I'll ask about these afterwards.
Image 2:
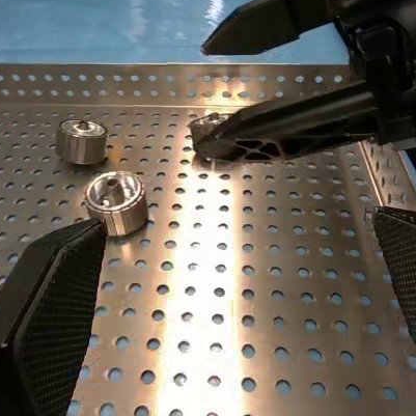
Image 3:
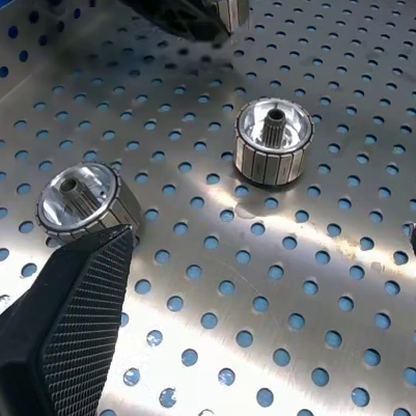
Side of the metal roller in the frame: right.
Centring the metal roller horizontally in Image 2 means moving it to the right.
